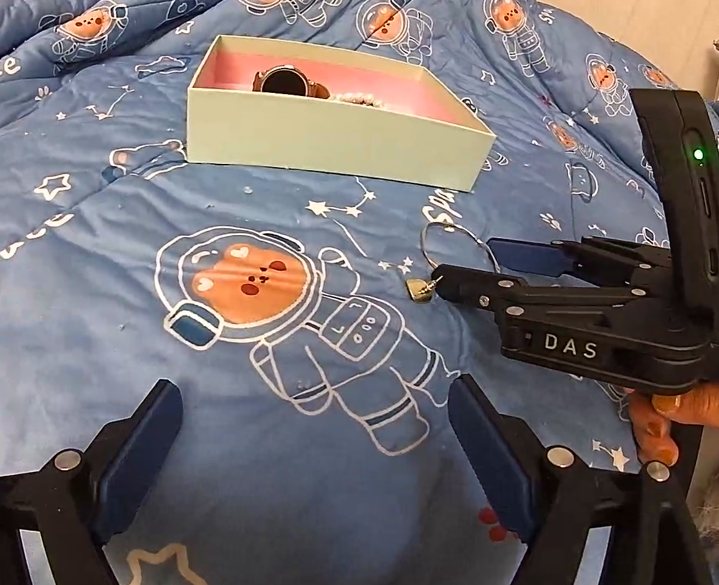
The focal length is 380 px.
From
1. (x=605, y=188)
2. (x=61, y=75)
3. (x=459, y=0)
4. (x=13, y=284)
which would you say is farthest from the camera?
(x=459, y=0)

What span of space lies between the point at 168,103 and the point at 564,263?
0.964 feet

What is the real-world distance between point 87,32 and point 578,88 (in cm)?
62.7

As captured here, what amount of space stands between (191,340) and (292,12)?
1.248 ft

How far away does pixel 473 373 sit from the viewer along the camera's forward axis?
0.159 m

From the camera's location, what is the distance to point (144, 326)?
0.122 metres

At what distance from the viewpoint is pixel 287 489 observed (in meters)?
0.103

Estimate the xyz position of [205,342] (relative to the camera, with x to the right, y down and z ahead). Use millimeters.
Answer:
(-55, 18, 128)

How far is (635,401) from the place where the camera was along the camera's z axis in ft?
0.577

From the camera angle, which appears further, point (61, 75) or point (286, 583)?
point (61, 75)

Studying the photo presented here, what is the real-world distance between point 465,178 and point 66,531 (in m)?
0.278

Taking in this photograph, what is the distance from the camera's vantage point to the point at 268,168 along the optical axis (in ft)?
0.717

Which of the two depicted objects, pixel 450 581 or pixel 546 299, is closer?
pixel 450 581

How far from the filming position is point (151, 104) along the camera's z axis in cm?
23.0

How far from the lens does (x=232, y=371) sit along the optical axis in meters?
0.124

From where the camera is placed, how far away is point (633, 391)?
0.182 metres

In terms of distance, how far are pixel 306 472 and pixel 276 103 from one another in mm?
181

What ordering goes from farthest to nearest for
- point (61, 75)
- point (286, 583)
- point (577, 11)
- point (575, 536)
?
point (577, 11) → point (61, 75) → point (286, 583) → point (575, 536)

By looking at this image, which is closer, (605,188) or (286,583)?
(286,583)

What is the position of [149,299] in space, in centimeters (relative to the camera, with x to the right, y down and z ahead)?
(-8.0, 0.3, 13.1)

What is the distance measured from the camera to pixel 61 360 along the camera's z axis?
0.101 metres

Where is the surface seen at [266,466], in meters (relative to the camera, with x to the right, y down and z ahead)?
(-0.027, 0.053, 0.106)

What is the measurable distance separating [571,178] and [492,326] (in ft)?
0.889
